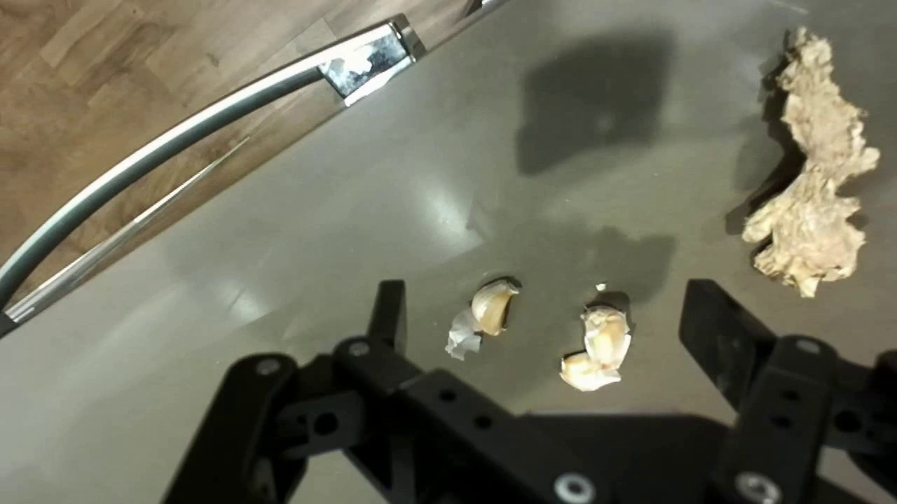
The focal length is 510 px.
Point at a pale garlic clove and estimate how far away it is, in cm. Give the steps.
Position in the image: (493, 296)
Opposite edges: (481, 330), (502, 279)
Size in the image = √((502 − 481)² + (330 − 279)²) = 55 px
True size ≈ 2.8 cm
Distance from the camera = focal length × true size / size in the image = 510 × 2.8 / 55 = 26.0 cm
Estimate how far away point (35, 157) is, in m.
1.379
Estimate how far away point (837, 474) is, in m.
0.299
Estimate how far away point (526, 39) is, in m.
0.202
